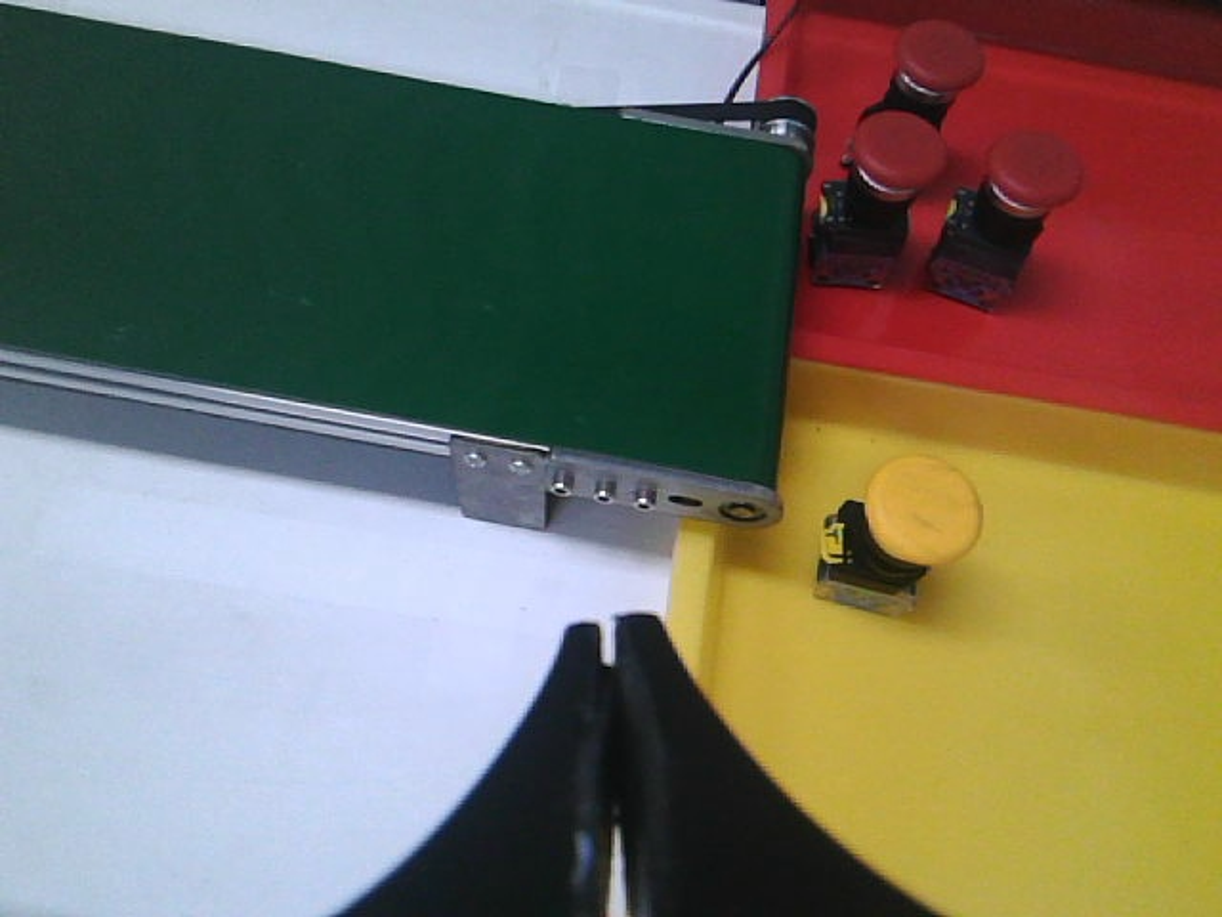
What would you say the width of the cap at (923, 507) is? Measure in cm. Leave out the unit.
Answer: 3.7
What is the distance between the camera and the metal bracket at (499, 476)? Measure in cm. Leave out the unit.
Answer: 33.0
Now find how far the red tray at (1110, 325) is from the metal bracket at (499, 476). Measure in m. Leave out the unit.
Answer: 0.294
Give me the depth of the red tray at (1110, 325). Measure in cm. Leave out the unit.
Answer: 43.3
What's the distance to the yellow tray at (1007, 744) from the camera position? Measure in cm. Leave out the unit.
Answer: 34.5
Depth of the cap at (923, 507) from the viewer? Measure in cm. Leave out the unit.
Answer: 30.2
